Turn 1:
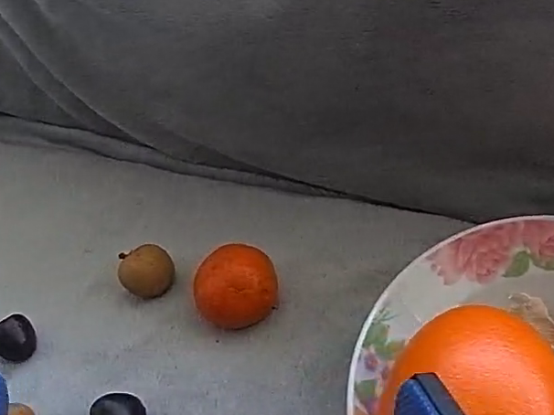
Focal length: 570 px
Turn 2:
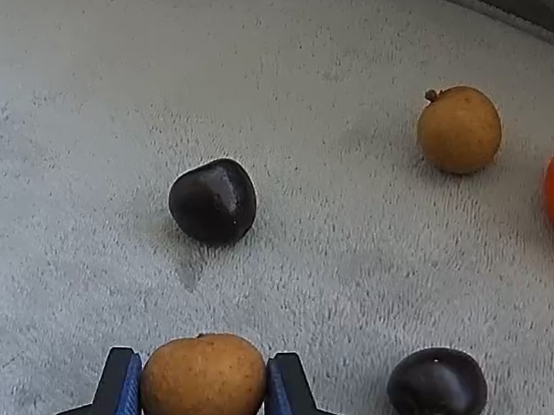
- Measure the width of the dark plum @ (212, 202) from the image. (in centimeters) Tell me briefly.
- It measures about 2.4 centimeters.
